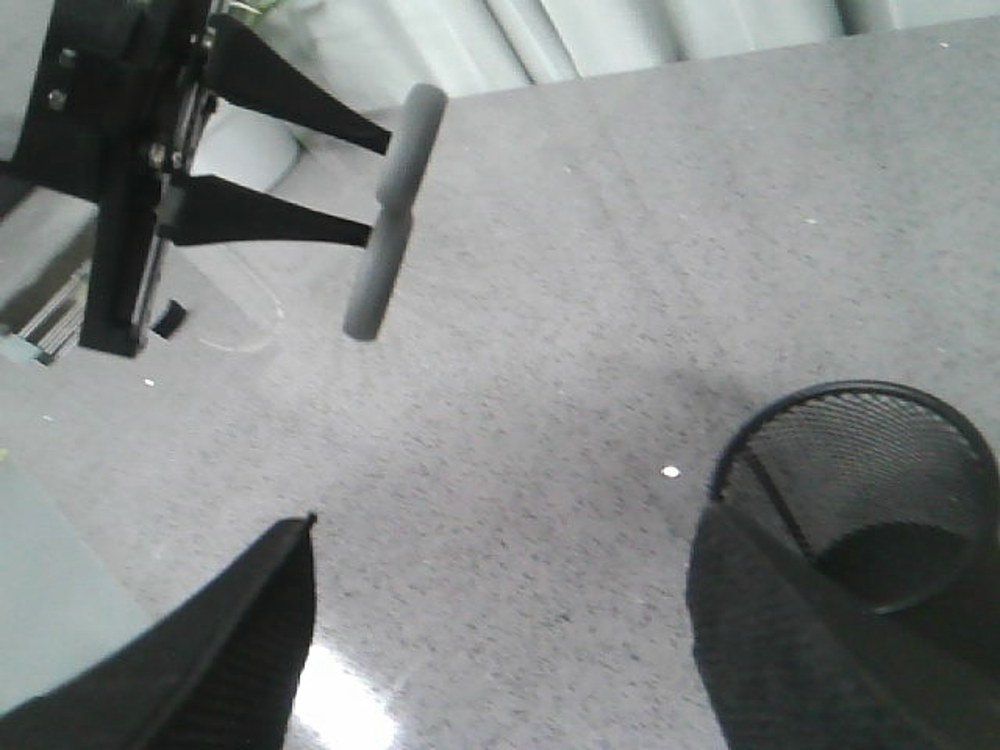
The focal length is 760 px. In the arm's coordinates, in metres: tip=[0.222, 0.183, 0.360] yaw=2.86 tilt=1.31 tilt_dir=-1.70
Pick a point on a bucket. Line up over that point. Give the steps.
Bucket: at (875, 483)
Spot straight below the gripper: below the image
Offset right in the image: about 0.060 m
Offset up in the image: about 0.135 m
Image right, in the arm's axes = (cos(yaw), sin(yaw)) = (cos(2.86), sin(2.86)) = (-0.961, 0.278)
Image up, in the arm's axes = (-sin(yaw), cos(yaw)) = (-0.278, -0.961)
Move = offset right * image right + offset up * image up = 0.060 * (-0.961, 0.278) + 0.135 * (-0.278, -0.961) = (-0.095, -0.113) m
New position = tip + move = (0.222, 0.183) + (-0.095, -0.113) = (0.127, 0.070) m
Distance to move = sqrt((-0.095)^2 + (-0.113)^2) = 0.148 m
Lined up before the move (within 0.02 m)? 0.148 >= 0.02, so no
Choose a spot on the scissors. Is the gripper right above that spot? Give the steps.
Scissors: at (392, 155)
Spot straight below the gripper: below the image
Offset right in the image: about -0.026 m
Offset up in the image: about 0.151 m
Image right, in the arm's axes = (cos(yaw), sin(yaw)) = (cos(2.86), sin(2.86)) = (-0.961, 0.278)
Image up, in the arm's axes = (-sin(yaw), cos(yaw)) = (-0.278, -0.961)
Move = offset right * image right + offset up * image up = -0.026 * (-0.961, 0.278) + 0.151 * (-0.278, -0.961) = (-0.017, -0.152) m
New position = tip + move = (0.222, 0.183) + (-0.017, -0.152) = (0.205, 0.031) m
Distance to move = sqrt((-0.017)^2 + (-0.152)^2) = 0.153 m
Lined up (within 0.02 m)? 0.153 >= 0.02, so no
